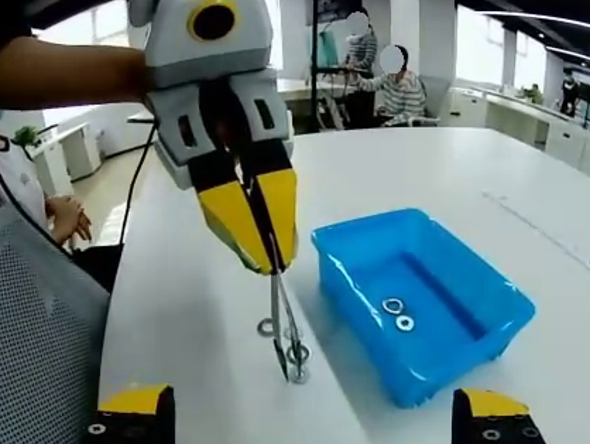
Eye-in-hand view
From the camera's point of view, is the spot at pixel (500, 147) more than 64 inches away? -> No.
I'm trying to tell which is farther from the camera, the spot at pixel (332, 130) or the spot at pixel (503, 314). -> The spot at pixel (332, 130).
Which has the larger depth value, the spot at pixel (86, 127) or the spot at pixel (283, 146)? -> The spot at pixel (86, 127).
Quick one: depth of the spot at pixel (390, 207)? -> 16.2 inches.
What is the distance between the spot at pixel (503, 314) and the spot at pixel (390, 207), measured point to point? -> 9.6 inches.
